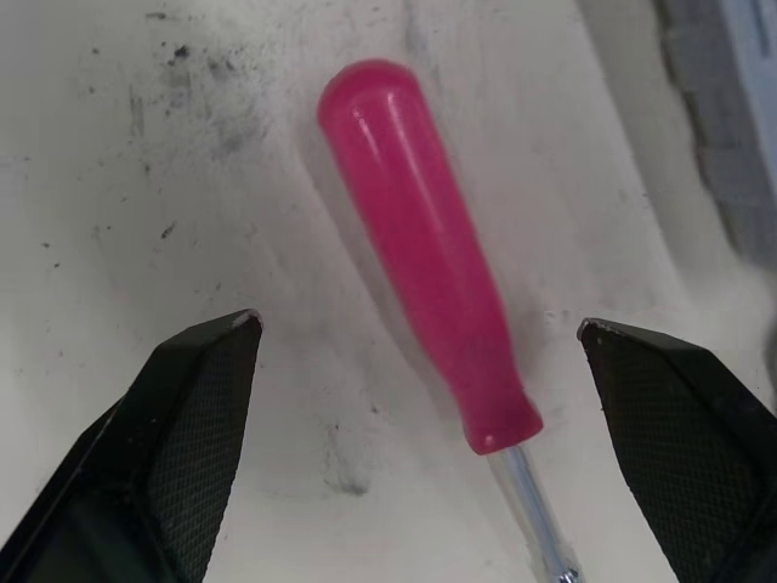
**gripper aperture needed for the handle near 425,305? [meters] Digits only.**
0.018

